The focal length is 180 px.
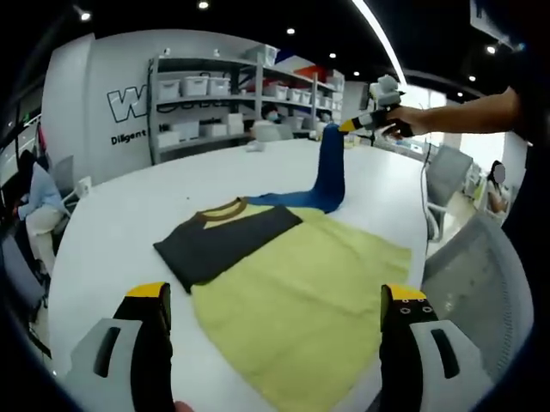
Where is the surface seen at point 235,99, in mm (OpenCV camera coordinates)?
(-635, -1577, 2351)

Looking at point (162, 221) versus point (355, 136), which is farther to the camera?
point (355, 136)

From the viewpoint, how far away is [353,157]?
108.4 centimetres

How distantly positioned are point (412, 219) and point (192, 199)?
25.24 inches

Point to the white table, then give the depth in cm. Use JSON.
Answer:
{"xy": [129, 215], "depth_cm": 39.2}

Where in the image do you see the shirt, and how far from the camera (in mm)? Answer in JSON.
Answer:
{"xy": [292, 283], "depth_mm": 255}

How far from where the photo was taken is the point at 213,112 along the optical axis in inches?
99.68

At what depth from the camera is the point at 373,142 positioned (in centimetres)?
195.1

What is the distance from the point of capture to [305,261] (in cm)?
29.8

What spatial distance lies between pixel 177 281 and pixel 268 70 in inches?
125.06

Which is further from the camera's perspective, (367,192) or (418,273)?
(367,192)

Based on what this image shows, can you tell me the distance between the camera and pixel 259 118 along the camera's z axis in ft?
7.91

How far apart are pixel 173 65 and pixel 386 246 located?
8.841 feet

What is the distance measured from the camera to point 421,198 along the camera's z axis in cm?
56.2

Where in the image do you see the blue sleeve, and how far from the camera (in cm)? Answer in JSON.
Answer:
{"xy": [328, 172], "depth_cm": 45.5}

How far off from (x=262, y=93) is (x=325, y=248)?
3.32 metres

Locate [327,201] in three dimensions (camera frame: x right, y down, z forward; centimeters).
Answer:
(13.2, -1.1, 47.8)

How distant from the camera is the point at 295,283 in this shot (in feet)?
0.84

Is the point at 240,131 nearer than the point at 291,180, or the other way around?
the point at 291,180

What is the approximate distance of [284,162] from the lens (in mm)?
862
